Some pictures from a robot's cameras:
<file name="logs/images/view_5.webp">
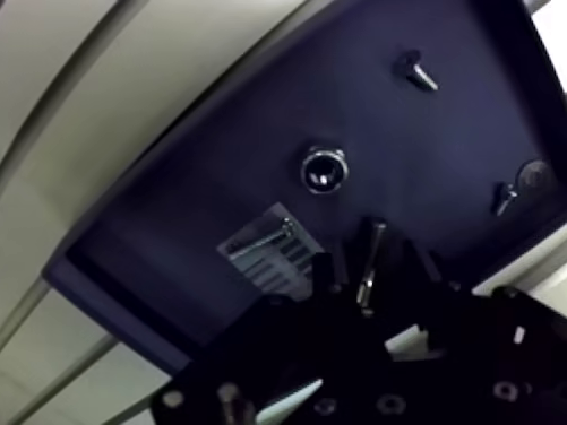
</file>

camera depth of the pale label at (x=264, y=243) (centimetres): 18.6
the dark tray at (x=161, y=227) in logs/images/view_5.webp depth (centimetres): 18.2
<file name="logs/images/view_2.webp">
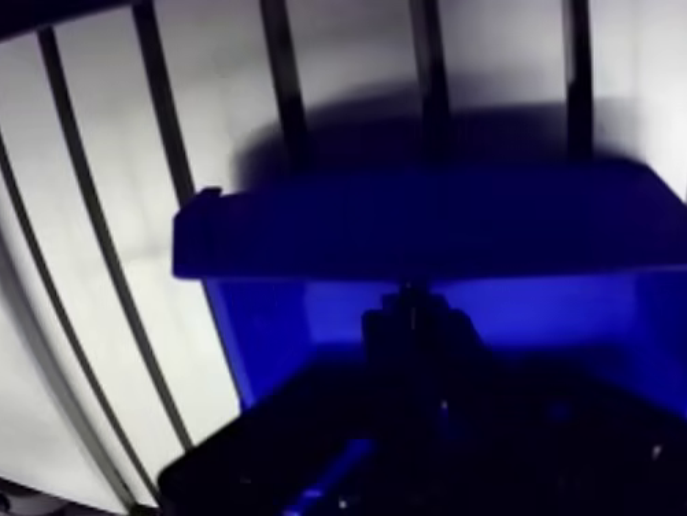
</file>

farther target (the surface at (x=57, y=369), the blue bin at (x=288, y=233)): surface at (x=57, y=369)
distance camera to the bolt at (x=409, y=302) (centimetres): 16.9
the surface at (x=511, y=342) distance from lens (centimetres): 20.4
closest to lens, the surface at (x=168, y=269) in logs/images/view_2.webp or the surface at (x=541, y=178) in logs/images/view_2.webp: surface at (x=541, y=178) in logs/images/view_2.webp
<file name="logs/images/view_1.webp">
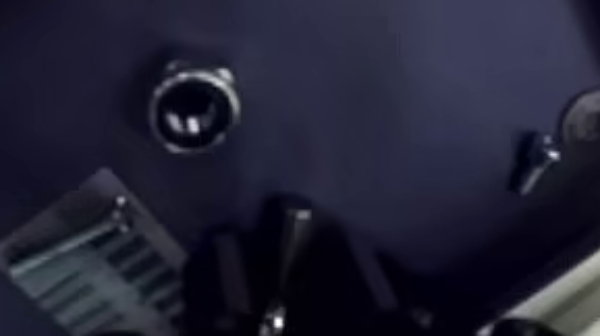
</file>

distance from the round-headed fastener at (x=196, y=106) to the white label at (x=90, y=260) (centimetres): 4.7
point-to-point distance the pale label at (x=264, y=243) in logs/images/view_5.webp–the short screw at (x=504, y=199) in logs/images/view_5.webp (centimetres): 10.8
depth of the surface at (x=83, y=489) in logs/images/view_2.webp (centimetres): 32.7
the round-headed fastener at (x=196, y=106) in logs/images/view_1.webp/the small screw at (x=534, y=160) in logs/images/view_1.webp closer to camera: round-headed fastener
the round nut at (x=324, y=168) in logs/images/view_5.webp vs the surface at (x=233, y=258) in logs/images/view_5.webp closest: round nut at (x=324, y=168) in logs/images/view_5.webp
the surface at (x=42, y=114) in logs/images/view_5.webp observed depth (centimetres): 16.5
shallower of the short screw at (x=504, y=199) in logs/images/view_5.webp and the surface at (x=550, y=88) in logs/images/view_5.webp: surface at (x=550, y=88) in logs/images/view_5.webp
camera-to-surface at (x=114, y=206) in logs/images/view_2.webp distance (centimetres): 21.3
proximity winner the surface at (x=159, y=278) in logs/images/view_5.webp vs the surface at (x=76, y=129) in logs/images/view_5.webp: surface at (x=76, y=129) in logs/images/view_5.webp
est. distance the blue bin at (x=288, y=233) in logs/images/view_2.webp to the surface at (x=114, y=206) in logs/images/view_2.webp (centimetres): 11.3
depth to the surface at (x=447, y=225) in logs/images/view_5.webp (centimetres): 18.4
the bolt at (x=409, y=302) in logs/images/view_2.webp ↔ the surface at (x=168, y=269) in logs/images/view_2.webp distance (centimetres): 11.4
